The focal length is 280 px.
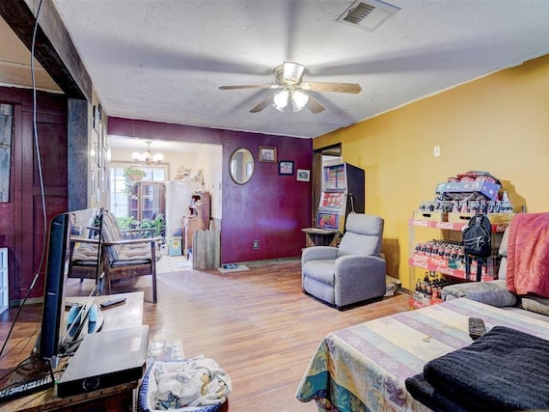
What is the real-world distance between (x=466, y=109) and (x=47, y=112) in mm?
4412

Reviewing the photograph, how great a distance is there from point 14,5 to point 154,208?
5851 mm

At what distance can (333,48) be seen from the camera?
2.22 metres

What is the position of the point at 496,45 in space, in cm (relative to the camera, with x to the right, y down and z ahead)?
(173, -125, 216)

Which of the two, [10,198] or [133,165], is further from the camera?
[133,165]

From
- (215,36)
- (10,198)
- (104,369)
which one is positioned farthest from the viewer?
(10,198)

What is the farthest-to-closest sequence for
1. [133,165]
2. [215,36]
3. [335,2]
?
1. [133,165]
2. [215,36]
3. [335,2]

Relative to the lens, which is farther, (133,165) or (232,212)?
(133,165)

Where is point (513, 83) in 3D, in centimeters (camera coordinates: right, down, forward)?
(214, -109, 248)

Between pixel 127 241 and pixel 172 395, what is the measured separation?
5.79ft

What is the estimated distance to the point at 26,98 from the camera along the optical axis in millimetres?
2993

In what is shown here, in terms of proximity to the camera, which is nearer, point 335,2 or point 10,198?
point 335,2

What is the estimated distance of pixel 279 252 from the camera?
17.5 feet

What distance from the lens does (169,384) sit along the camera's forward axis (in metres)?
1.64

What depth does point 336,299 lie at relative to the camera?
2953 millimetres

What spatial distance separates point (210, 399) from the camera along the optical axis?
1.58m

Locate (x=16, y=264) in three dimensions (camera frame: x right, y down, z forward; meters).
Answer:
(-2.73, 0.62, 3.03)

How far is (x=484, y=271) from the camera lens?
2237 millimetres

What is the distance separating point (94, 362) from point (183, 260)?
4414 mm

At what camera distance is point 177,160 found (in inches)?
296

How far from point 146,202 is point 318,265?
5120 millimetres

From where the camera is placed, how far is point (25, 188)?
3.03m

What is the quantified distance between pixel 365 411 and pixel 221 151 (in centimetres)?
446
